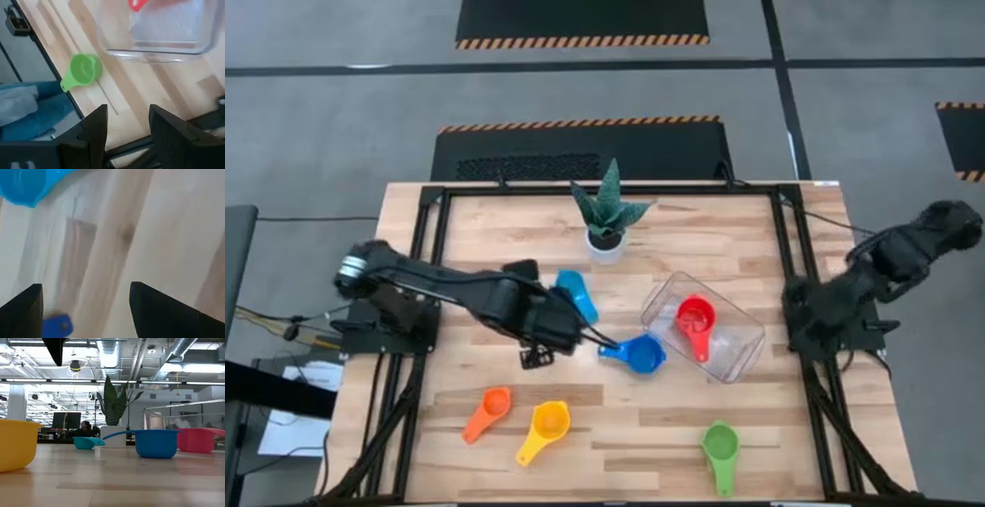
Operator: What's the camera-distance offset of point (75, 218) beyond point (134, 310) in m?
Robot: 0.201 metres
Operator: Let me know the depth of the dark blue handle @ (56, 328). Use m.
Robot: 0.324 metres
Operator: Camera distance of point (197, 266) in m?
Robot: 0.302 metres
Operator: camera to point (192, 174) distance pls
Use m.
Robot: 0.286 metres
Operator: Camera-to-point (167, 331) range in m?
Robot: 0.079 metres
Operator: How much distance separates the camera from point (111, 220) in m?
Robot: 0.303 metres
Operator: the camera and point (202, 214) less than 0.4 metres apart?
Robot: yes
